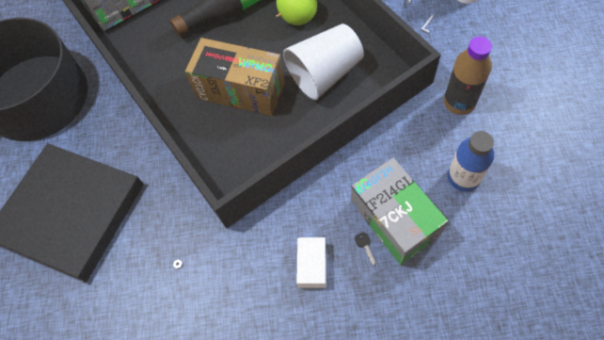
the bottle @ (468,77) range from camera ... 0.729 m
depth reading for the box @ (236,76) ... 0.778 m
further back: the surface at (331,56) or the surface at (324,0) ... The surface at (324,0)
